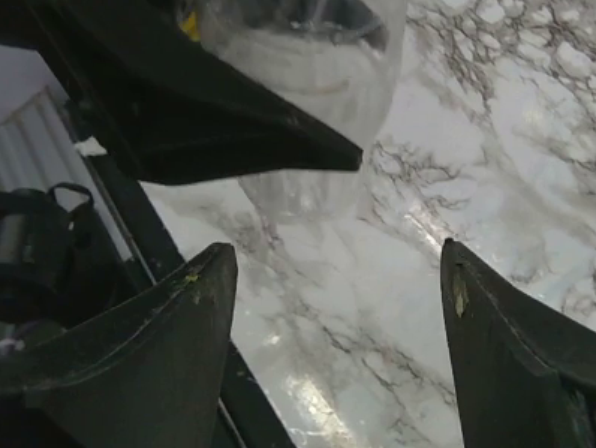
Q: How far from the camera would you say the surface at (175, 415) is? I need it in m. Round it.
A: Somewhere near 0.10 m.
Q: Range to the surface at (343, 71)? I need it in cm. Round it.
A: Close to 18 cm.
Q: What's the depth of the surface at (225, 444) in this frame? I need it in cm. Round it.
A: It's 47 cm away.
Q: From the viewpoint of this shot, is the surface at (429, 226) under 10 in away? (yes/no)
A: No.
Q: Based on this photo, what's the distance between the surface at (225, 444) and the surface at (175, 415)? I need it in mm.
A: roughly 387 mm
